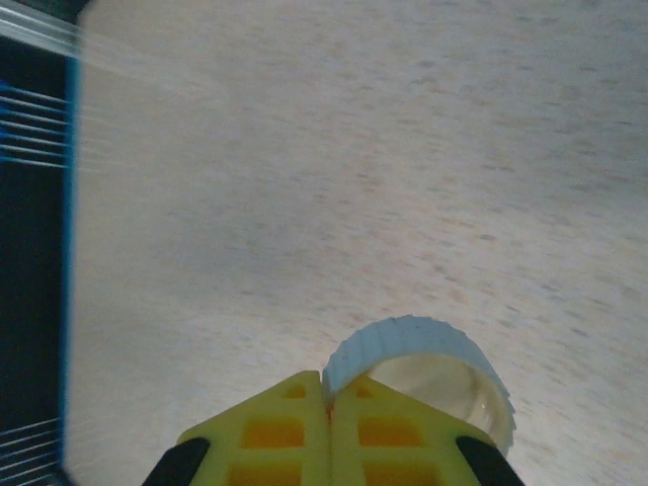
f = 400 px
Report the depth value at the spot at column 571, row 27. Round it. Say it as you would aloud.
sixteen centimetres
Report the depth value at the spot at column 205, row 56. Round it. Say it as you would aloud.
thirty-six centimetres
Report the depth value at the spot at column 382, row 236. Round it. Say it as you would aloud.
twenty-two centimetres
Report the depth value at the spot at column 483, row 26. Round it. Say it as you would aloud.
eighteen centimetres
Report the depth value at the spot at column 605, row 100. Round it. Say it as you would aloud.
fifteen centimetres
